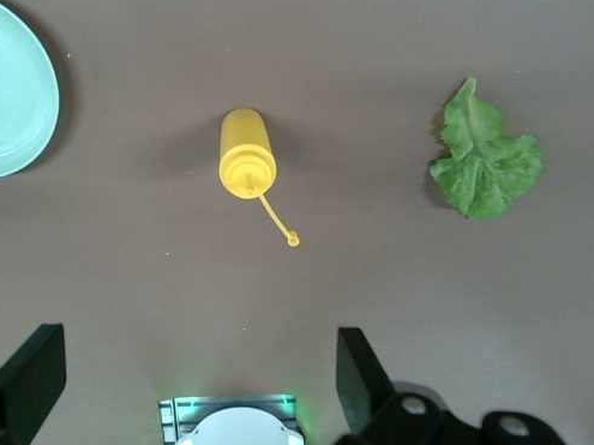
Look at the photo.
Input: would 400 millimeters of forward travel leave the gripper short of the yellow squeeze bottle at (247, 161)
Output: No.
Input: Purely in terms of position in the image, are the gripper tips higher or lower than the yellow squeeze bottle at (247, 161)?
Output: Lower.
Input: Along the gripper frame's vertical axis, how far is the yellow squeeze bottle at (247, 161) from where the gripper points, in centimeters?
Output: Up: 4.1 centimeters.
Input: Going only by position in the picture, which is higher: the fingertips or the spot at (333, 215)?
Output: The spot at (333, 215).
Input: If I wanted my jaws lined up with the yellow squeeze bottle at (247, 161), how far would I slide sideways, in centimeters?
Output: Right: 2.2 centimeters.
